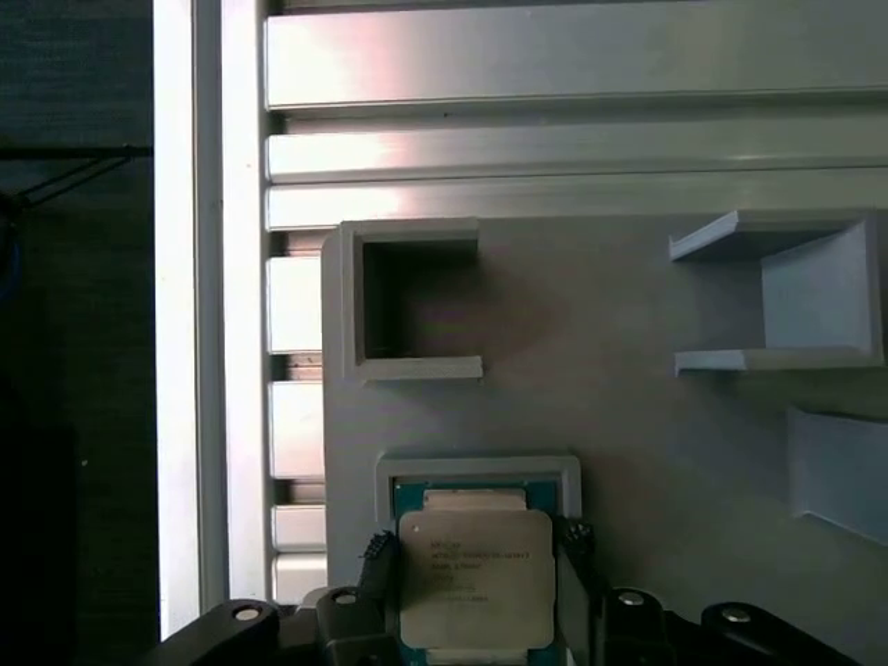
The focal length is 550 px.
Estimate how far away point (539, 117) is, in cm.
17.9
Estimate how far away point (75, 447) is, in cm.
103.3
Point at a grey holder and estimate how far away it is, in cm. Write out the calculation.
Pixel: (822, 260)
Edge pixels: (778, 214), (782, 370)
Size in the image = sqrt((782 - 778)^2 + (370 - 214)^2) = 156 px
Actual size ≈ 3.7 cm
Depth = focal length * actual size / size in the image = 550 * 3.7 / 156 = 13.0 cm
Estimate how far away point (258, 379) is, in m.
0.177
